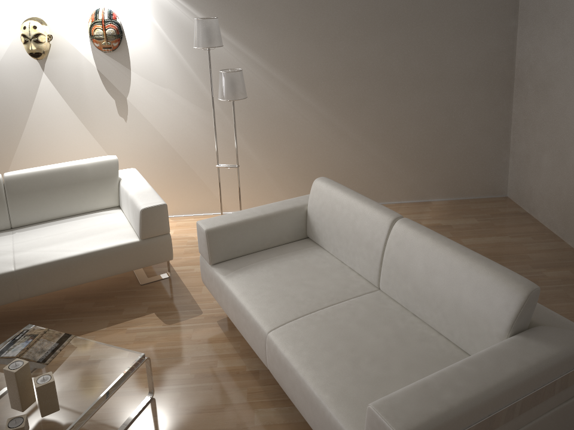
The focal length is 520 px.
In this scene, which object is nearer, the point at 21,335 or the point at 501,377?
the point at 501,377

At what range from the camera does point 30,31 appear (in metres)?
3.76

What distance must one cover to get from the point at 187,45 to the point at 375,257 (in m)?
2.40

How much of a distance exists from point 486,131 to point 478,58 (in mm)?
630

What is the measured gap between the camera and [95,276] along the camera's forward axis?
10.5ft

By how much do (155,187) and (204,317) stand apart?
1.63 metres

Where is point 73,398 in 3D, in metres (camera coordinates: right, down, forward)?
(-0.86, 0.72, 2.24)

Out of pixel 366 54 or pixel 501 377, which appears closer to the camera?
pixel 501 377

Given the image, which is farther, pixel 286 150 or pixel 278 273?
pixel 286 150

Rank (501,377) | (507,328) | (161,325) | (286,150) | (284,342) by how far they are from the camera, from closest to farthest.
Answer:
(501,377) < (507,328) < (284,342) < (161,325) < (286,150)

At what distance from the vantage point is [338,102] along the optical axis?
4.22m

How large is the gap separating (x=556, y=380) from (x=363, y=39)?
115 inches

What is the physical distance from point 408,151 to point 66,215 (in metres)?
2.72

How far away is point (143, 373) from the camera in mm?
2744

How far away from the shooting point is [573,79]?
344 cm

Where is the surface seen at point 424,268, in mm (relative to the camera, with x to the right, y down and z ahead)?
(586, 223, 2305)

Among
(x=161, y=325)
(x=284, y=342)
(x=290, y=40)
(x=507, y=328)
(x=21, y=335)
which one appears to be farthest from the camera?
(x=290, y=40)

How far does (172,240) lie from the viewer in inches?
162

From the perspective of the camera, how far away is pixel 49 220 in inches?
140

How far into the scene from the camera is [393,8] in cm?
395

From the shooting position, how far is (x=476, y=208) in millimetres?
4429

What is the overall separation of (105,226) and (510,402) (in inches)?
101

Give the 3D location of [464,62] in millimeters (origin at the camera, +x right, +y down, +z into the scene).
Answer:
(1451, -1238, 4148)
